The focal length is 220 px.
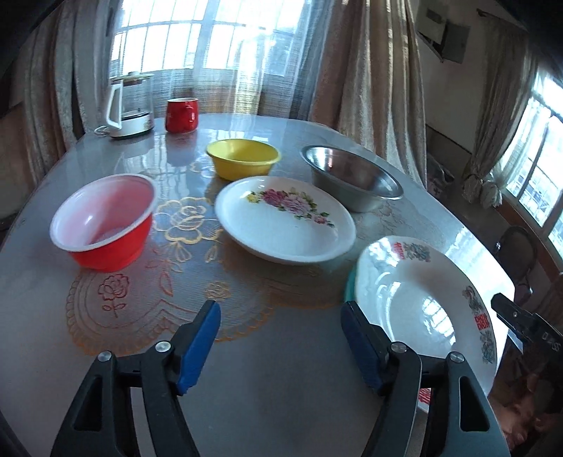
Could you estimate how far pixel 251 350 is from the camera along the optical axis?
0.469 feet

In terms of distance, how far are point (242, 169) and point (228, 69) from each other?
86.0cm

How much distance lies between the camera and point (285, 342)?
15.2cm

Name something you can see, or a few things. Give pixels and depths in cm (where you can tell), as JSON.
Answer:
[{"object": "steel bowl", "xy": [352, 179]}, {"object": "kettle", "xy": [128, 105], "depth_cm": 62.7}, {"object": "teal plate", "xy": [350, 287]}, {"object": "yellow bowl", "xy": [243, 158]}, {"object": "floral plate", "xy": [285, 225], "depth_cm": 25.2}, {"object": "red mug", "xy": [181, 114], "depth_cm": 40.9}]

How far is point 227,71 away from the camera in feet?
2.412

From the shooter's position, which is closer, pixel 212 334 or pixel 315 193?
pixel 212 334

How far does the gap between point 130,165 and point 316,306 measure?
379mm

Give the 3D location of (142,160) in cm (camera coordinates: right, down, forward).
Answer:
(-25.6, -15.9, 32.0)

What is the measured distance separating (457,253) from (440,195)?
76.79 inches

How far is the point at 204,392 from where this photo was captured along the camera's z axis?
0.112m

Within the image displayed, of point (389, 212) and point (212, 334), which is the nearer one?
point (212, 334)

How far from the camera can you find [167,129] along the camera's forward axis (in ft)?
1.425

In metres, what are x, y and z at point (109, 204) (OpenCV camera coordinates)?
(-0.192, -0.046, 0.185)

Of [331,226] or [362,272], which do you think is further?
[331,226]

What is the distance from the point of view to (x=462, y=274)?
7.66 inches

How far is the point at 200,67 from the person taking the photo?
27.83 inches

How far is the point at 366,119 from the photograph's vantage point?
86.4cm

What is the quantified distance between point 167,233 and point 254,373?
161 mm
